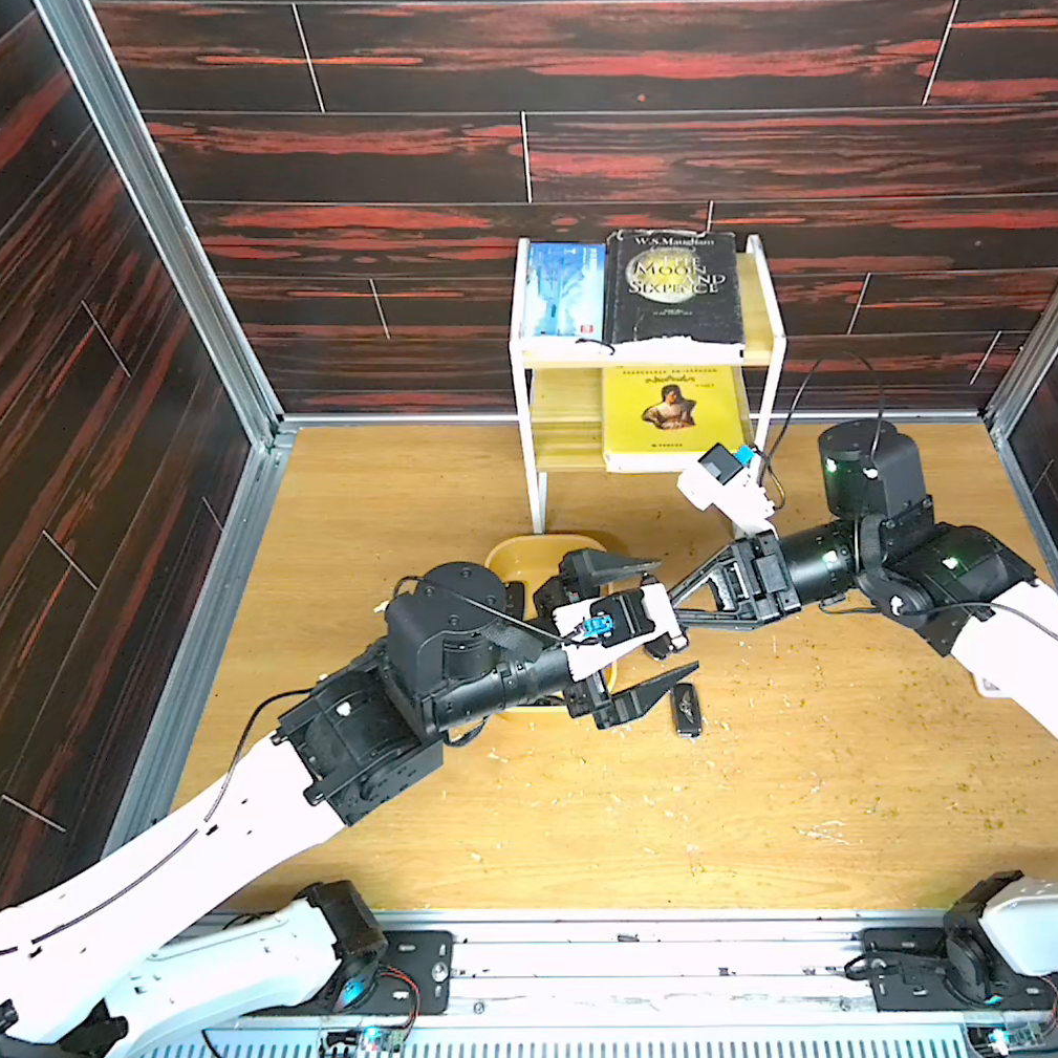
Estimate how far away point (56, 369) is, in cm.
79.2
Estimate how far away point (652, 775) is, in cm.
88.2
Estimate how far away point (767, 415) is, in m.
0.90
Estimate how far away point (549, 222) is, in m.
0.98
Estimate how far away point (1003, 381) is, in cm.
121.6
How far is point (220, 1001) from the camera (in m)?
0.55
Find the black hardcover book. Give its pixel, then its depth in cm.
(660, 284), 88.4 cm
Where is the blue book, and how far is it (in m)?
(568, 283), 0.894 m
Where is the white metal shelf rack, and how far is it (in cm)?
(559, 385), 107.6 cm
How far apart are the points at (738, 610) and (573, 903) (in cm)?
42.4
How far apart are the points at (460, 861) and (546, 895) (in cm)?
9.9
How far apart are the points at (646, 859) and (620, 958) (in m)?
0.10
